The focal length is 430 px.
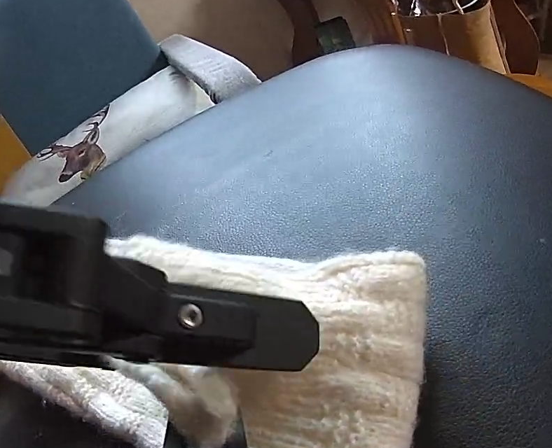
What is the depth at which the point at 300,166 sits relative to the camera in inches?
11.77

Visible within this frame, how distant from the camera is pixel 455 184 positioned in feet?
0.755

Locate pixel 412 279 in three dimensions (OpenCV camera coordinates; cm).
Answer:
(4.8, 1.8, 14.4)

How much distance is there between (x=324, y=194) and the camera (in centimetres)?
26.3

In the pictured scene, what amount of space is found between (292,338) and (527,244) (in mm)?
138

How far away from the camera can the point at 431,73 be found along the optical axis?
34.5 centimetres

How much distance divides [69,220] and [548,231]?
20.6cm

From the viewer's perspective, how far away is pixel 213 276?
15.5cm

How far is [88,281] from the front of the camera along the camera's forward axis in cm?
6.3

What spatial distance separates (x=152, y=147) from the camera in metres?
0.439

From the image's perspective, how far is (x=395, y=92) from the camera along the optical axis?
33.6 centimetres

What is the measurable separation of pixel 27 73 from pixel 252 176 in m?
0.797

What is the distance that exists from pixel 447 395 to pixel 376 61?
1.119 ft

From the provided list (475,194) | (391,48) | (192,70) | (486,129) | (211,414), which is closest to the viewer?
(211,414)

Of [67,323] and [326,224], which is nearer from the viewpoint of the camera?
[67,323]

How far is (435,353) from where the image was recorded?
0.160 meters

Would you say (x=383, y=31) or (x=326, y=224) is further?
(x=383, y=31)

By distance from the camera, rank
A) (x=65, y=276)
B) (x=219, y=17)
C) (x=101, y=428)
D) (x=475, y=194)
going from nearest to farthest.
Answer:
(x=65, y=276) → (x=101, y=428) → (x=475, y=194) → (x=219, y=17)

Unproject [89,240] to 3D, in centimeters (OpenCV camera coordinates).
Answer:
(-2.9, 0.2, 6.3)

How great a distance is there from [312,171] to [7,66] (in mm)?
867

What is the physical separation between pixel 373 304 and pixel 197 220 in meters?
0.179

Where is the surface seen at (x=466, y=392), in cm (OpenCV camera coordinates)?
(7.4, 5.9, 14.2)

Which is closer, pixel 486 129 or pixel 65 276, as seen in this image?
pixel 65 276
